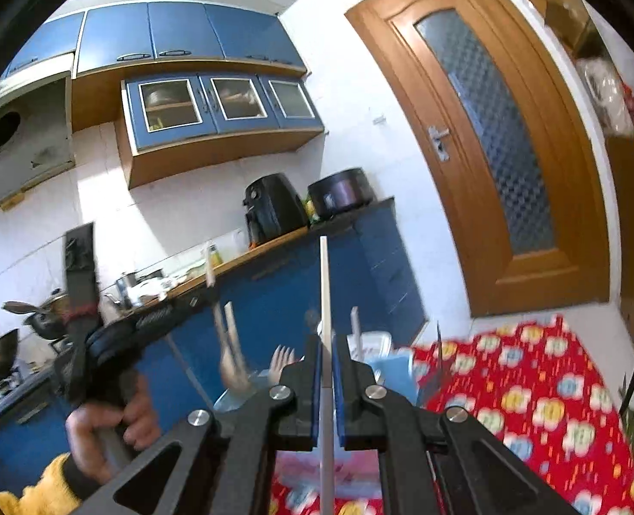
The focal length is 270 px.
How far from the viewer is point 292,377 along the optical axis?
0.088 metres

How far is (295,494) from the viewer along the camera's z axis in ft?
0.691

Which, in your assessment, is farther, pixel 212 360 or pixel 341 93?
pixel 341 93

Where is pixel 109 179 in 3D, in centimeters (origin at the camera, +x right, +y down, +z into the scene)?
(-95.7, -38.0, 89.6)

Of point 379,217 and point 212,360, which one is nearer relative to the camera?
point 212,360

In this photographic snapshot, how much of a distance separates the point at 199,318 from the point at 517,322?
1.423 meters

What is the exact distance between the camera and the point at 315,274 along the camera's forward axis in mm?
954

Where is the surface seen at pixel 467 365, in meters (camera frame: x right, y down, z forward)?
(0.218, 0.154, 0.313)

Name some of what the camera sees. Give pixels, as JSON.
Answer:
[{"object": "red flower-print cloth", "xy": [538, 389]}, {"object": "thin pale chopstick-like utensil", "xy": [324, 302]}]

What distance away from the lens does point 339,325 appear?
3.243 feet

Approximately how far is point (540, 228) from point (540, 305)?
1.311 feet

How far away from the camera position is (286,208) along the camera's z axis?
1.129 metres

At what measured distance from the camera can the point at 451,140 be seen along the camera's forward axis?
1.052m

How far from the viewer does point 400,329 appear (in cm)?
128.3

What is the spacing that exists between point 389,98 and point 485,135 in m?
0.537

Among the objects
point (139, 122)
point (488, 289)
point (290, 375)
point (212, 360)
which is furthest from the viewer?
point (488, 289)

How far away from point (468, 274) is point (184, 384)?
4.432ft

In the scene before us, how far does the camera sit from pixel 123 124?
0.754 meters
